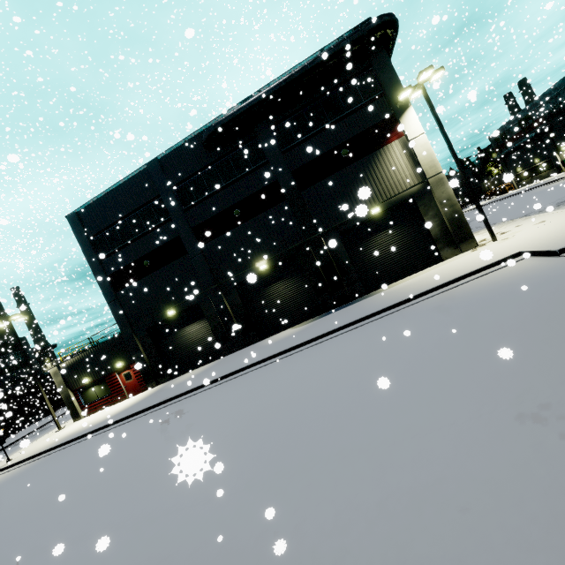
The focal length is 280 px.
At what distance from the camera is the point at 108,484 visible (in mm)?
8805

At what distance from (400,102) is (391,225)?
281 inches

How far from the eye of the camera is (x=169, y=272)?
20906 millimetres

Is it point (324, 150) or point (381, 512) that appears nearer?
point (381, 512)

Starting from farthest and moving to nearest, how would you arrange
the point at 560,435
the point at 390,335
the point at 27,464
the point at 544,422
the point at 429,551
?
the point at 27,464
the point at 390,335
the point at 544,422
the point at 560,435
the point at 429,551

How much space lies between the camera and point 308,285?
763 inches

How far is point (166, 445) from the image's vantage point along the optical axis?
9.71 m

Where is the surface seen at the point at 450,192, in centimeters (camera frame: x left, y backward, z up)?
(-993, -1669, 535)

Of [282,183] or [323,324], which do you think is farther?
[282,183]

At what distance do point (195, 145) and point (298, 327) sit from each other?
14368 millimetres

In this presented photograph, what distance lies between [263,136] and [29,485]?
72.1 feet

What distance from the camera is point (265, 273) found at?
1989 centimetres

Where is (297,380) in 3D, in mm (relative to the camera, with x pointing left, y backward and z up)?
(-538, -9844, -3430)

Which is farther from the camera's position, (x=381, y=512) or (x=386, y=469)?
(x=386, y=469)

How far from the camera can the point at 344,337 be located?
12.3 m

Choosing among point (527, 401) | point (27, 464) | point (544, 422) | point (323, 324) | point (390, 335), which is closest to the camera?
point (544, 422)

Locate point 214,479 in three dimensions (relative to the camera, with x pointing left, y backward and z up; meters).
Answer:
(1.54, -6.34, -4.43)

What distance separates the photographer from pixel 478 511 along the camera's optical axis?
10.6 ft

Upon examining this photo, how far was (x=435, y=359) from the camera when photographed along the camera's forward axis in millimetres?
6934

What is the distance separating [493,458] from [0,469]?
2768cm

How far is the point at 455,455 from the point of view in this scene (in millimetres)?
4062

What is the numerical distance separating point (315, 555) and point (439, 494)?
5.78 ft

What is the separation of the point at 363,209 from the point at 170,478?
8057 millimetres
